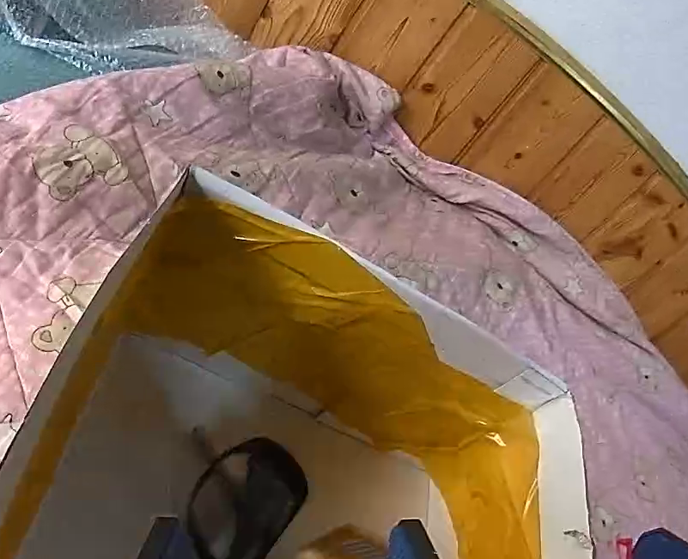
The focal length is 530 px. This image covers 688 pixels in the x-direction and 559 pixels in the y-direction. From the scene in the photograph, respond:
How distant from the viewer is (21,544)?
16.3 cm

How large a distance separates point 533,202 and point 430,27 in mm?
231

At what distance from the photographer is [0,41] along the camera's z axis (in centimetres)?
42.4

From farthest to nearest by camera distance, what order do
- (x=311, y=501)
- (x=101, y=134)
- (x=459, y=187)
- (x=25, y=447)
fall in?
1. (x=459, y=187)
2. (x=101, y=134)
3. (x=311, y=501)
4. (x=25, y=447)

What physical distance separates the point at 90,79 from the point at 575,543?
435 millimetres

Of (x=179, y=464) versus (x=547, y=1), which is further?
(x=547, y=1)

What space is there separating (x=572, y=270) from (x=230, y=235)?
0.49 meters

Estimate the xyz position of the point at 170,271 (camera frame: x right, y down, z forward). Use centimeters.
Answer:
(-8.2, -0.5, 24.2)

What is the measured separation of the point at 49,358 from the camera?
0.23 metres

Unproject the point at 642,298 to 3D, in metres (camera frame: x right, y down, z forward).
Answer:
(0.393, 0.005, 0.618)

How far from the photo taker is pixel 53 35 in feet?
1.41

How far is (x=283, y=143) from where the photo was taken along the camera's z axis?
47.7cm

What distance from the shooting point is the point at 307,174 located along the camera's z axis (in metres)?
0.46

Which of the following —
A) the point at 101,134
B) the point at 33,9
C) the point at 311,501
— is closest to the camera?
the point at 311,501

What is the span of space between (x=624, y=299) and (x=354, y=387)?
494mm

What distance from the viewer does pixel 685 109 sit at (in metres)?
0.48

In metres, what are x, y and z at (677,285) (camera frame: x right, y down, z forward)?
(0.433, -0.016, 0.591)

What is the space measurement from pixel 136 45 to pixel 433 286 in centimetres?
35.7

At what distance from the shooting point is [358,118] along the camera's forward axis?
0.57 meters

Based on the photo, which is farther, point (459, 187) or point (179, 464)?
point (459, 187)

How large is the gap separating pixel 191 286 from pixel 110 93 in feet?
0.69

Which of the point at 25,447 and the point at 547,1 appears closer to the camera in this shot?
the point at 25,447

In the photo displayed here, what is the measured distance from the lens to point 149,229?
0.19 meters
